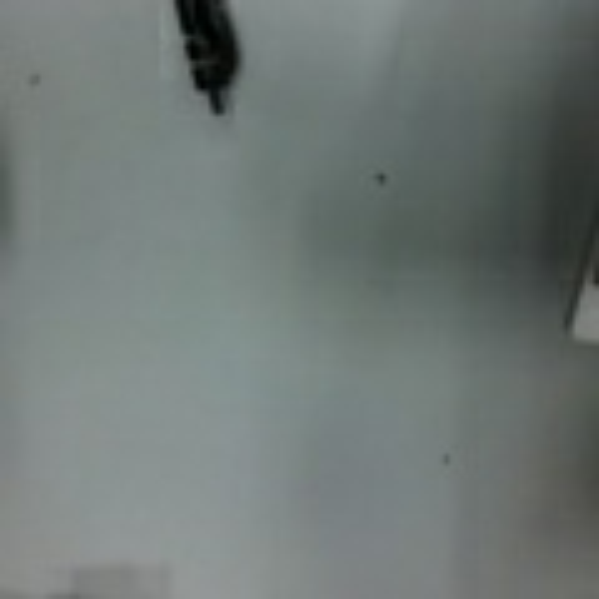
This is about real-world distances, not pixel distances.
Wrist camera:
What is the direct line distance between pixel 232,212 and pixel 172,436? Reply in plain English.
Pixel 232,212 and pixel 172,436 sit about 0.101 metres from each other.
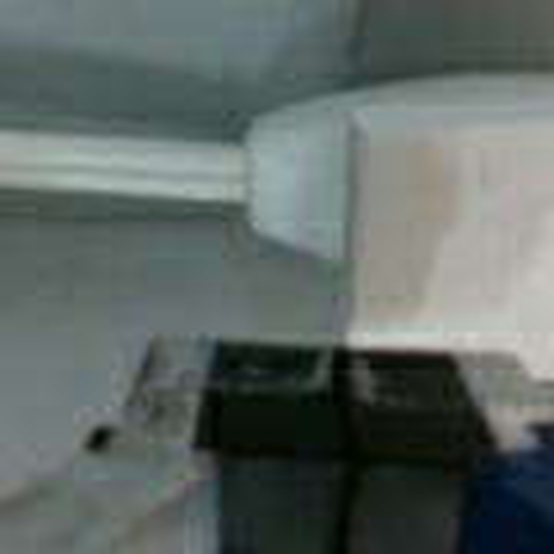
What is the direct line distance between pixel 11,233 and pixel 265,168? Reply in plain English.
Pixel 11,233 and pixel 265,168 sit about 0.042 metres from each other.
